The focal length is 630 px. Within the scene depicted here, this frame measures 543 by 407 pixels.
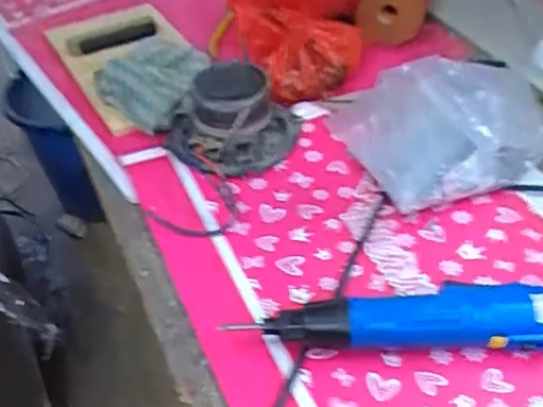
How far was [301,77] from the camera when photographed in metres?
0.71

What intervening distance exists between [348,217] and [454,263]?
104 millimetres

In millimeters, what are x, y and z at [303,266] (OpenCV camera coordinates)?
(27, 54, 535)

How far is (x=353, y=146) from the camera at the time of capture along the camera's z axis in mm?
634

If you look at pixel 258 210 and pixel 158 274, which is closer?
pixel 158 274

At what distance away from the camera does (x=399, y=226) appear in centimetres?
57.5

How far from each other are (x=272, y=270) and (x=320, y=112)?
22.8cm

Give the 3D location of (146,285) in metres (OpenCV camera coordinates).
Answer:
(-0.108, 0.070, 0.532)

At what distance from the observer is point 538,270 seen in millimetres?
544

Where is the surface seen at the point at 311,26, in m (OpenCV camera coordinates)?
(0.044, -0.194, 0.725)

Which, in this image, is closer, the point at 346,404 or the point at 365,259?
the point at 346,404

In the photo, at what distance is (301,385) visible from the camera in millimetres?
437

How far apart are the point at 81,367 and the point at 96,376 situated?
0.06 meters

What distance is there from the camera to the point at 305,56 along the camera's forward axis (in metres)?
0.71

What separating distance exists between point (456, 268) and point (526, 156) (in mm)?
126

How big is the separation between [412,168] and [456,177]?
0.07 metres

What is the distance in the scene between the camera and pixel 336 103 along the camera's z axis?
0.69 meters

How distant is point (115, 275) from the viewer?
1.47 m

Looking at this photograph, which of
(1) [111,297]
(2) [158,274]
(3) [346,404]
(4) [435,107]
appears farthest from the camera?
(1) [111,297]

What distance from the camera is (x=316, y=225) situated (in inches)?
22.63

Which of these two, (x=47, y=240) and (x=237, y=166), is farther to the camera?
(x=47, y=240)

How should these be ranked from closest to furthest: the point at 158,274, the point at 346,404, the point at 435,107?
the point at 346,404 → the point at 158,274 → the point at 435,107

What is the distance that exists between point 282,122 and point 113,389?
991 millimetres
